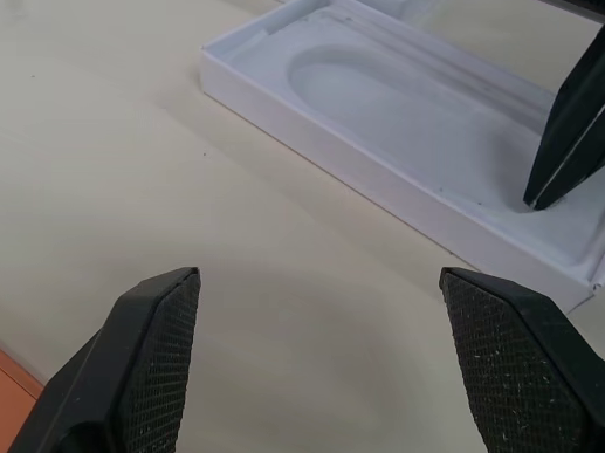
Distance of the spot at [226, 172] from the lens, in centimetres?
It's about 20.0 centimetres away.
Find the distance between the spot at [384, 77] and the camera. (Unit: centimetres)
Its depth is about 24.1 centimetres.
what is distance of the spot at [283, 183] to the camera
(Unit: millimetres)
Its depth is about 199 millimetres.
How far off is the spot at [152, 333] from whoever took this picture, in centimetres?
Roughly 6.9 centimetres from the viewpoint.
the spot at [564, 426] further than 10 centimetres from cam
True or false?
false
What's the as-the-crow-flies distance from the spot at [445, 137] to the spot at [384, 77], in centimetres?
My estimate is 4.8 centimetres.
